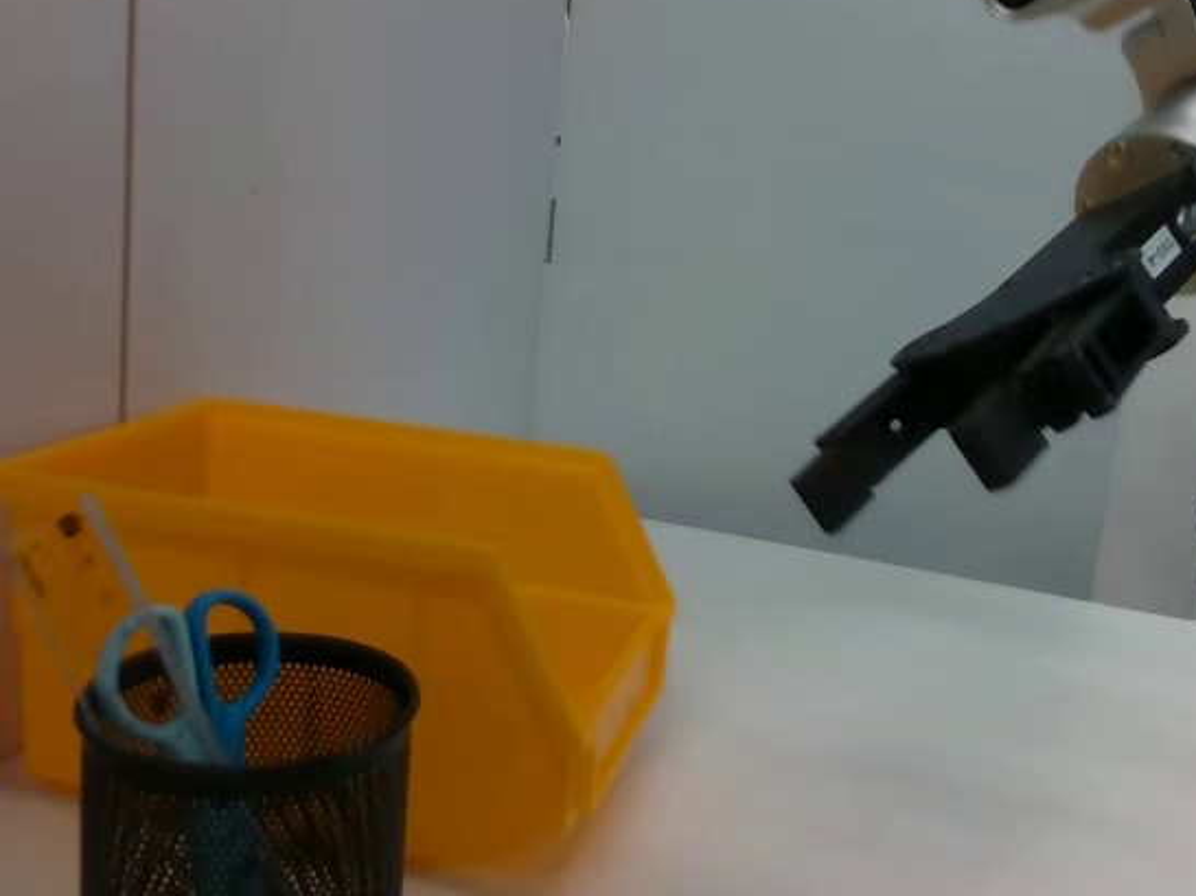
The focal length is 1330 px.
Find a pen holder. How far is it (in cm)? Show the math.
Position in the image: (244, 789)
Edges: (82, 764), (408, 764)
Size in pixels = 408 - 82 = 326 px
Real size ≈ 7.4 cm
Depth = focal length * real size / size in pixels = 1330 * 7.4 / 326 = 30.2 cm
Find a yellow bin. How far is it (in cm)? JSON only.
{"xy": [397, 546], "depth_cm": 42.1}
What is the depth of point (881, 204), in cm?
87.9
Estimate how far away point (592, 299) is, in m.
0.91
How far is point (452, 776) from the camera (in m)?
0.44
